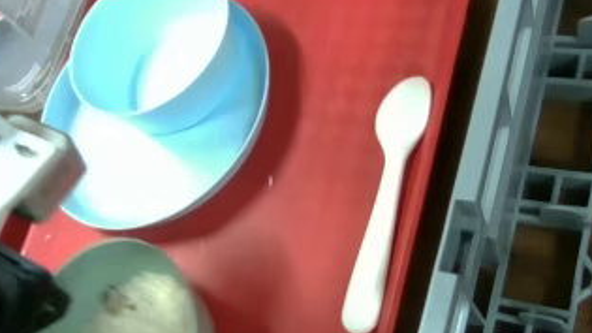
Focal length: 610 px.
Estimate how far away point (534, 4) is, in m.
0.276
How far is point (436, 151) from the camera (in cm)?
33.7
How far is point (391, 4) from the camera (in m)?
0.391
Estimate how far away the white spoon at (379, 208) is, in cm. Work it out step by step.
True size ≈ 15.3 cm
Edge pixels: (349, 329), (412, 77)
Size in the image = √((412 - 349)² + (329 - 77)²) = 260 px
Distance from the camera = focal length · true size / size in the image = 610 · 15.3 / 260 = 35.9 cm
